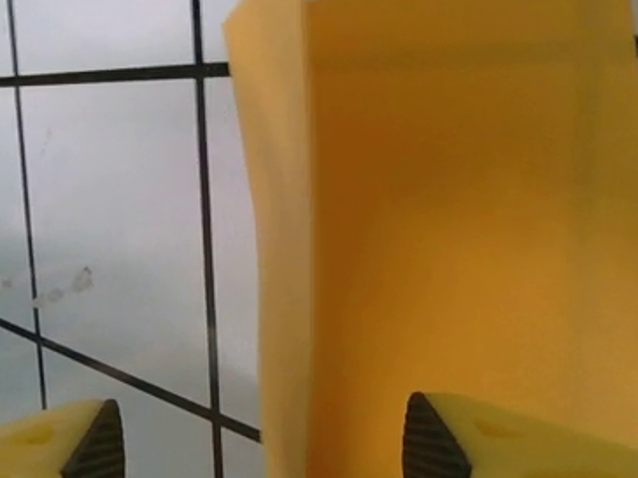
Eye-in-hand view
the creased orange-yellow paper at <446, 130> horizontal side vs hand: Right.
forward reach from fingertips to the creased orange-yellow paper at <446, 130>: 6.2 centimeters.
